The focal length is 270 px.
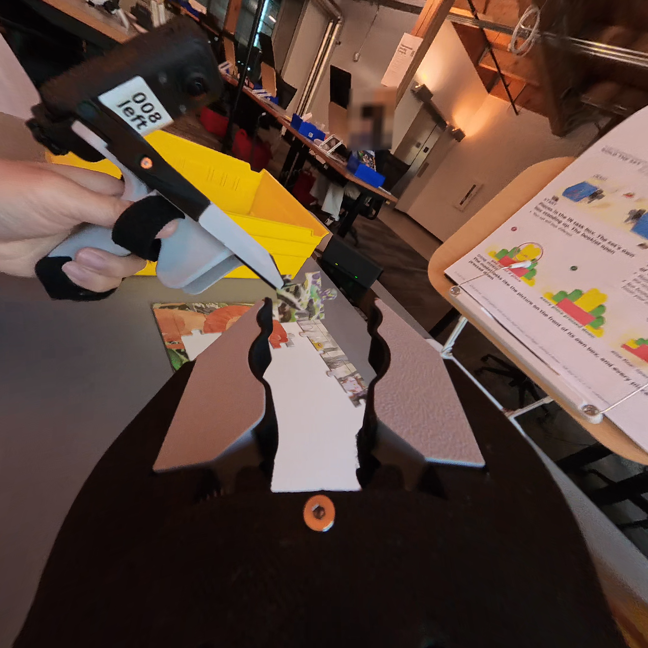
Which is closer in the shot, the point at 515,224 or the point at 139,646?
the point at 139,646

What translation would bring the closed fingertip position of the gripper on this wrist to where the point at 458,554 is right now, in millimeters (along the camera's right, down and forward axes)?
(24, 51, -108)

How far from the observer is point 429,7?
262.8 centimetres

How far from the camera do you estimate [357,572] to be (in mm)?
43

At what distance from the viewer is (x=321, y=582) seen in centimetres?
4.2

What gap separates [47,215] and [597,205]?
51.8cm

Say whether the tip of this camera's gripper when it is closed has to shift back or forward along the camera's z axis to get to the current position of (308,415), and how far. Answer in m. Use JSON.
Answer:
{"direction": "forward", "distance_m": 0.125}

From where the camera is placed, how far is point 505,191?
0.39 m

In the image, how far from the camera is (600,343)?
29.8 cm

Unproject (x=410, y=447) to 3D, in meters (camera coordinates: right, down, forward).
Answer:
(0.021, 0.030, 0.065)

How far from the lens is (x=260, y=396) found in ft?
0.26

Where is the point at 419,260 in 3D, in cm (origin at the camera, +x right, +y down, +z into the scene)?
(159.6, -106.7, 453.4)

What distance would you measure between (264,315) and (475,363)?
2764mm

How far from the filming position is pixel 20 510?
14.4cm

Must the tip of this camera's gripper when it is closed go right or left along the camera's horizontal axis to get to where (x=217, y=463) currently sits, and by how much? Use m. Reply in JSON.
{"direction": "left", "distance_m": 0.023}

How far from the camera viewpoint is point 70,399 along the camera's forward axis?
190mm

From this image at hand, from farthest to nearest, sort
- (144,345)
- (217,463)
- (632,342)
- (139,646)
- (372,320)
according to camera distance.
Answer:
(632,342) → (144,345) → (372,320) → (217,463) → (139,646)

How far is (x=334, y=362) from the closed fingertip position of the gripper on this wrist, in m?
0.22

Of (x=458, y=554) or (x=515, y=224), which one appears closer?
(x=458, y=554)

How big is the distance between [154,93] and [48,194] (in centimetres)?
10.0

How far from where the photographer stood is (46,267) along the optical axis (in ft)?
0.57

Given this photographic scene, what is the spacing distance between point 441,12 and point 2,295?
4063 millimetres

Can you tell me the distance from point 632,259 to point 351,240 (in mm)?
3220

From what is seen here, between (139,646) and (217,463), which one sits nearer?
(139,646)

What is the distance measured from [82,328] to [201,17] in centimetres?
585.8

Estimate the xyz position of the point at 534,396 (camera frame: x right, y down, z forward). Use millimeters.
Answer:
(1736, 594, 2240)

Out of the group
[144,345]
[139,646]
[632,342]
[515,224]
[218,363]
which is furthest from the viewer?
[515,224]
